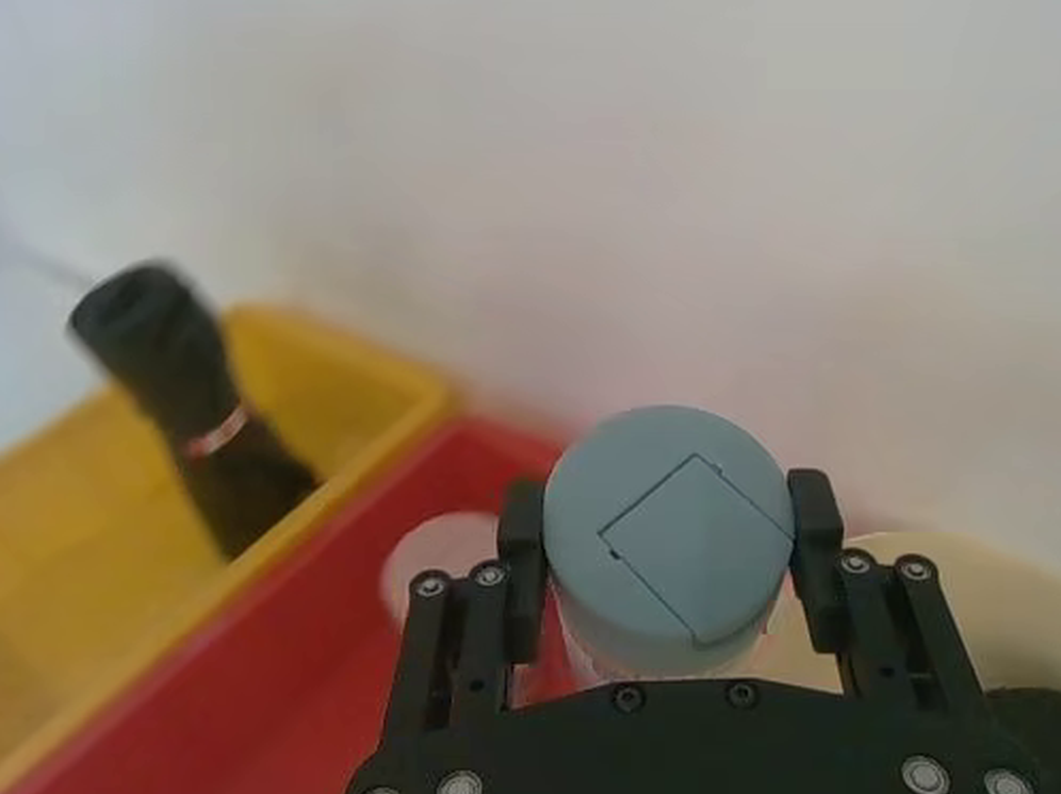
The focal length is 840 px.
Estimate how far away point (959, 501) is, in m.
0.30
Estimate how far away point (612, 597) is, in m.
0.15
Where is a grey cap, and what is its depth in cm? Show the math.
Pixel: (667, 543)
Endpoints: (544, 541), (793, 541)
Size in the image = 793 - 544 = 249 px
True size ≈ 4.7 cm
Depth = focal length * true size / size in the image = 840 * 4.7 / 249 = 15.9 cm
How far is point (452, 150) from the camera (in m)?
0.34
